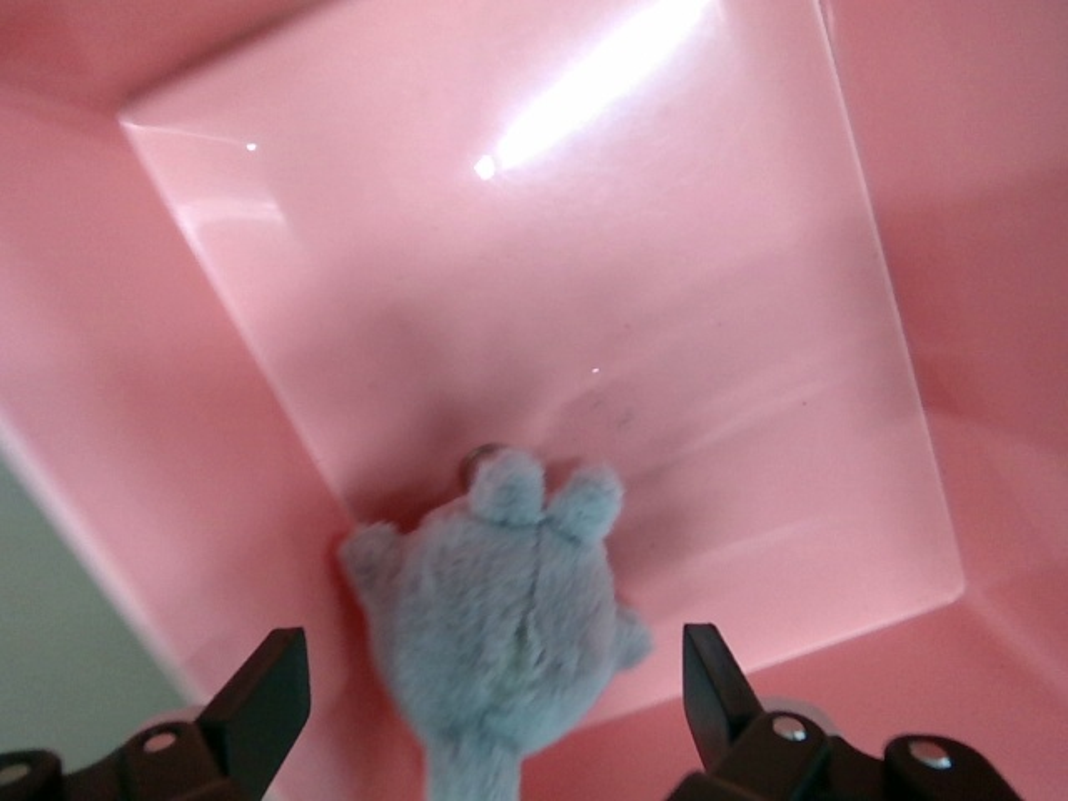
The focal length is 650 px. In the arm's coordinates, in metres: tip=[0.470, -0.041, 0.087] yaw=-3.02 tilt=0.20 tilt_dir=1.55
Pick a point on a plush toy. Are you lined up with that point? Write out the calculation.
Plush toy: pixel (503, 633)
Where the gripper would land: (507, 542)
Gap right in the image ≈ -0.001 m
Gap up in the image ≈ -0.024 m
Image right, in the arm's axes = (cos(yaw), sin(yaw)) = (cos(-3.02), sin(-3.02)) = (-0.993, -0.121)
Image up, in the arm's axes = (-sin(yaw), cos(yaw)) = (0.121, -0.993)
Move = gap right * image right + gap up * image up = -0.001 * (-0.993, -0.121) + (-0.024) * (0.121, -0.993) = (-0.002, 0.024) m
New position = tip + move = (0.470, -0.041) + (-0.002, 0.024) = (0.468, -0.017) m
Distance to move = sqrt((-0.002)^2 + 0.024^2) = 0.024 m
Lined up (within 0.02 m)? 0.024 >= 0.02, so no
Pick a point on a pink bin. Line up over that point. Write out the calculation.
Pink bin: pixel (728, 249)
Where the gripper would land: (507, 542)
Gap right in the image ≈ 0.076 m
Gap up in the image ≈ 0.088 m
Image right, in the arm's axes = (cos(yaw), sin(yaw)) = (cos(-3.02), sin(-3.02)) = (-0.993, -0.121)
Image up, in the arm's axes = (-sin(yaw), cos(yaw)) = (0.121, -0.993)
Move = gap right * image right + gap up * image up = 0.076 * (-0.993, -0.121) + 0.088 * (0.121, -0.993) = (-0.065, -0.097) m
New position = tip + move = (0.470, -0.041) + (-0.065, -0.097) = (0.405, -0.138) m
Distance to move = sqrt((-0.065)^2 + (-0.097)^2) = 0.117 m
Lined up already (within 0.02 m)? 0.117 >= 0.02, so no
